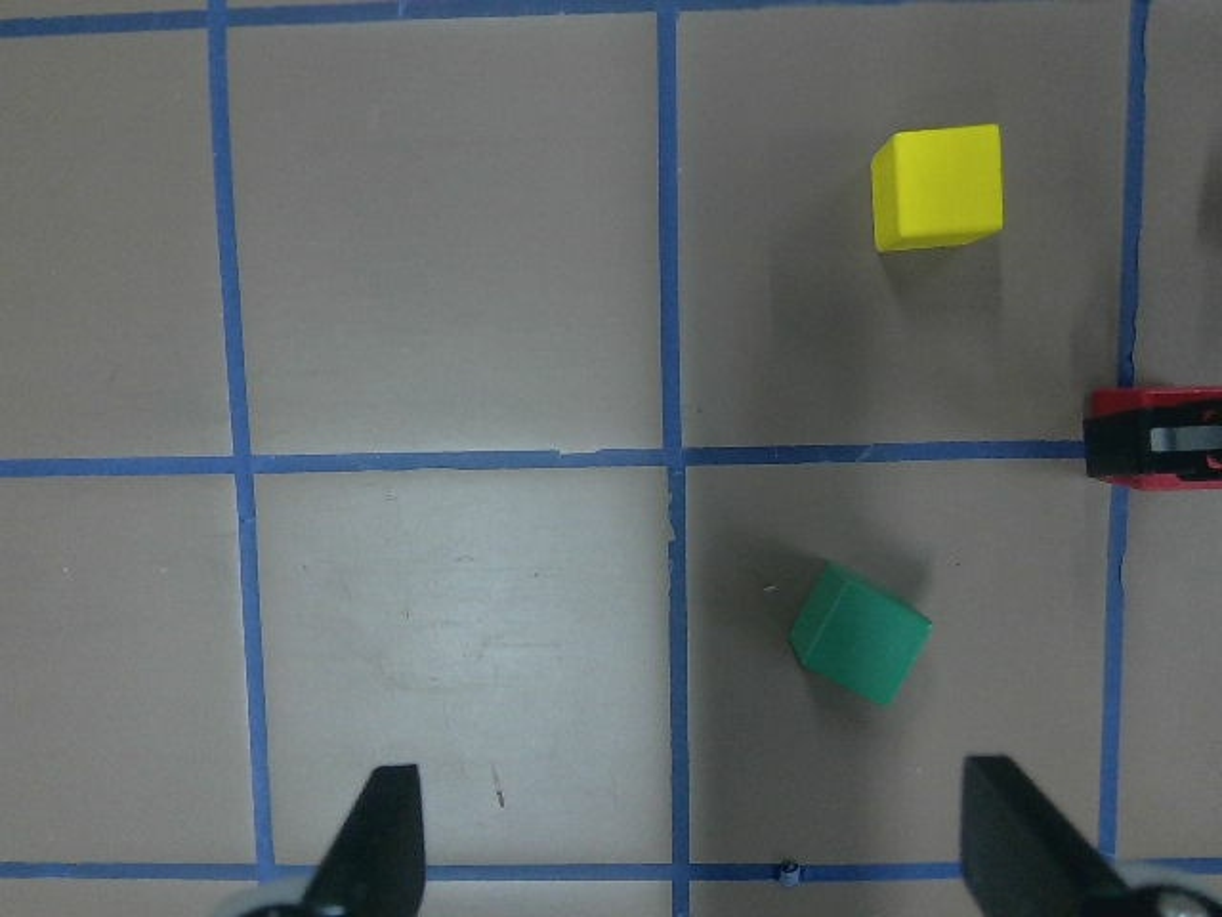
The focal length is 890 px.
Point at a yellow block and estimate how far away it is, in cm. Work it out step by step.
Position in the image: (936, 176)
Endpoints: (873, 193), (1000, 182)
Size in pixels = √((1000 − 873)² + (193 − 182)²) = 127 px
Physical size ≈ 5.9 cm
Depth = focal length × physical size ÷ size in pixels = 890 × 5.9 ÷ 127 = 41.3 cm
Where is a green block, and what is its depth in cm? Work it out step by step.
Position in the image: (854, 635)
Endpoints: (804, 605), (912, 666)
Size in pixels = √((912 − 804)² + (666 − 605)²) = 124 px
Physical size ≈ 6.0 cm
Depth = focal length × physical size ÷ size in pixels = 890 × 6.0 ÷ 124 = 43.1 cm
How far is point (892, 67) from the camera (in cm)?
45.6
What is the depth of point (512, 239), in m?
0.470
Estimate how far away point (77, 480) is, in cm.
48.8
